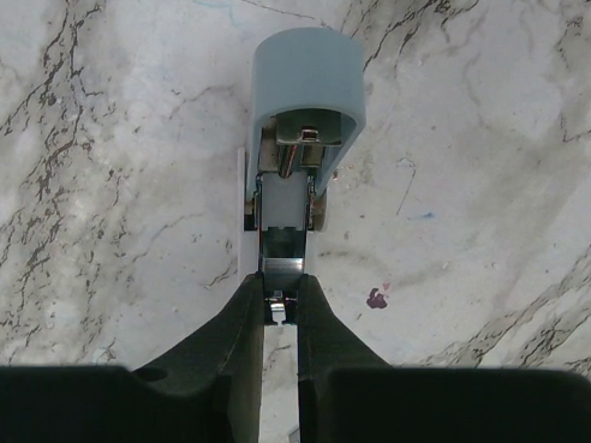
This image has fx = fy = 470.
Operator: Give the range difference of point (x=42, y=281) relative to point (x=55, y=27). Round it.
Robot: Along the viewing axis, point (x=42, y=281) lies beyond point (x=55, y=27) by 0.03 meters.
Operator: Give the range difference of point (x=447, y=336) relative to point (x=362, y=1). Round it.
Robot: Along the viewing axis, point (x=447, y=336) lies beyond point (x=362, y=1) by 0.05 meters.
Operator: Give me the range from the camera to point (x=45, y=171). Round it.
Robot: Judging by eye, point (x=45, y=171) is 0.15 meters from the camera.
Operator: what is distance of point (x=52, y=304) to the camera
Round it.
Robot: Point (x=52, y=304) sits 0.17 meters from the camera.
